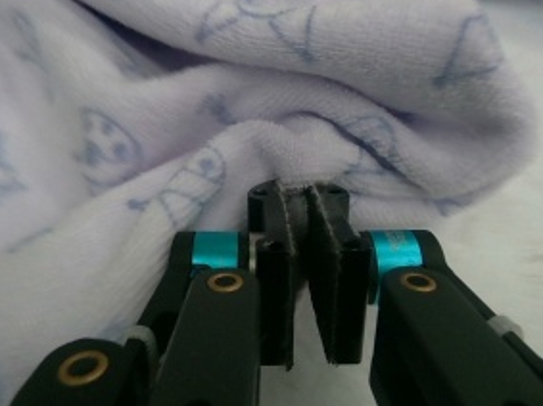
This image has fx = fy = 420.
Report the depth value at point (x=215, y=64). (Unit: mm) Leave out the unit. 100
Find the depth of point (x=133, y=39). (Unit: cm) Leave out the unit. 11.5
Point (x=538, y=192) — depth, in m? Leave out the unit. 0.126
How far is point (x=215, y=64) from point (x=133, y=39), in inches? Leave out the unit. 1.3
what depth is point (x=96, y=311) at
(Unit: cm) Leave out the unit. 8.3
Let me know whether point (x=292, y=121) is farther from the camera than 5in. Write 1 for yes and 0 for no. 0
